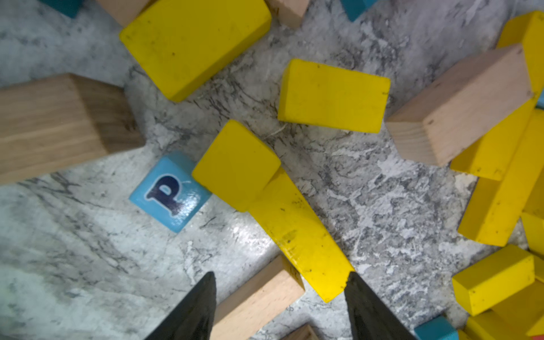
Judging by the image, how wide do you think the short yellow block is, in cm? Just the number.
2.9
Which is closer: the long yellow wooden bar, the blue letter tile?
blue letter tile
What's the camera's distance to the short yellow block, in cm? Just the number.
8.2
